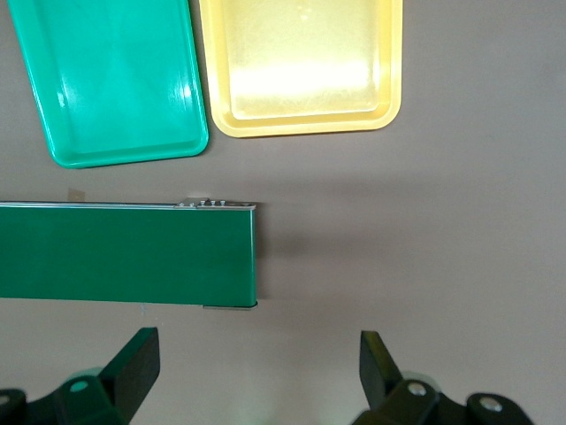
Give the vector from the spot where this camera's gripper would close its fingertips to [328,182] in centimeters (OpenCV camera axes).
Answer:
(7.8, -10.8, 36.6)

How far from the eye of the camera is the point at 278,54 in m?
0.49

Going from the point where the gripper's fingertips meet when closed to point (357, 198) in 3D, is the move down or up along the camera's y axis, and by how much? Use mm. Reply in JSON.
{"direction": "up", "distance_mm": 83}

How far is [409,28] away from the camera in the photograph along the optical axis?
467 mm

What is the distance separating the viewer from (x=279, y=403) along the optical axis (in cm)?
64.0

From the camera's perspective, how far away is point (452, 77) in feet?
1.57

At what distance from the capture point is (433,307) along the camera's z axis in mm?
570

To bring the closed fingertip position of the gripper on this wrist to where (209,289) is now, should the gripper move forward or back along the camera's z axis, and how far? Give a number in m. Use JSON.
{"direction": "forward", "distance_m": 0.348}

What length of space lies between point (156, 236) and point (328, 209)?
26.1cm

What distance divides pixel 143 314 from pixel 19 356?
276 millimetres

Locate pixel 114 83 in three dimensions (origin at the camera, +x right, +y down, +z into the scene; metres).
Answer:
(-0.258, -0.197, 0.513)

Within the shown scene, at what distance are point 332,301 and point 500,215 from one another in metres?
0.29

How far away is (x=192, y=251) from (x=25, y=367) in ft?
1.55

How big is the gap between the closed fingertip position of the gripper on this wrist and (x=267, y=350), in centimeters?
48.5

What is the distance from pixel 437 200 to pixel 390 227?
8.1cm

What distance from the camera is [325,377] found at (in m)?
0.62

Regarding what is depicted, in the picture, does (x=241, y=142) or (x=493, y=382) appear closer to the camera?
(x=241, y=142)

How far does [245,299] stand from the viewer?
20.23 inches

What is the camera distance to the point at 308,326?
23.41 inches

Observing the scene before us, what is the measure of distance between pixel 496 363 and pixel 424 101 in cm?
46.3

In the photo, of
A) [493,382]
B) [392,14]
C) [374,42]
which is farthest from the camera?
[493,382]

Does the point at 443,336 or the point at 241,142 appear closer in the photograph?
the point at 241,142

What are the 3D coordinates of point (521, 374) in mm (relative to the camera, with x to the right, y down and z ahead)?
(410, 278, 589)

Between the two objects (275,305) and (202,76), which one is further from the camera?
(275,305)

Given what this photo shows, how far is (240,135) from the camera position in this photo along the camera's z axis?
1.631 feet

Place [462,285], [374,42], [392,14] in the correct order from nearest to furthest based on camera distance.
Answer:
[392,14] < [374,42] < [462,285]

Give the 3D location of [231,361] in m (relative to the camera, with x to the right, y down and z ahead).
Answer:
(-0.099, 0.270, 0.624)
